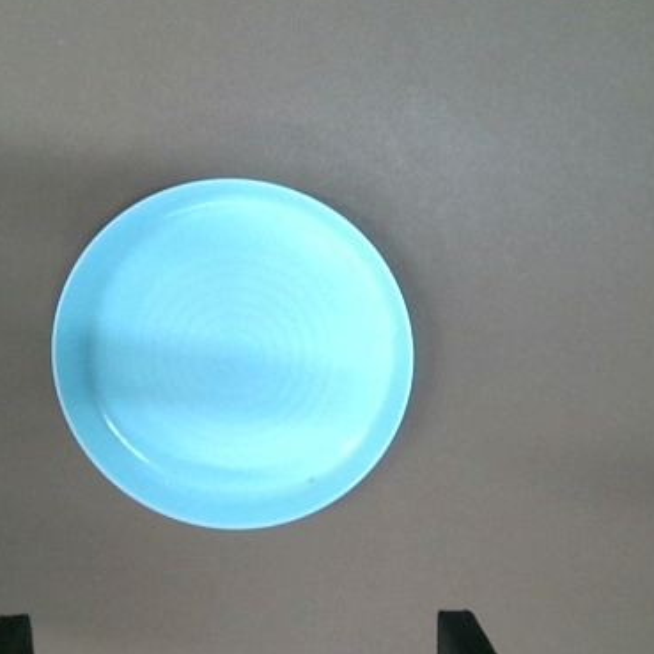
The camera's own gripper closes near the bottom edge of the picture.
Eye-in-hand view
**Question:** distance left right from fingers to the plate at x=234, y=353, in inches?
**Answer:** 0.5in left

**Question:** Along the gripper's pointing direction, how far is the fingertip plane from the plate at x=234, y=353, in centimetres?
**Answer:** 21.3cm

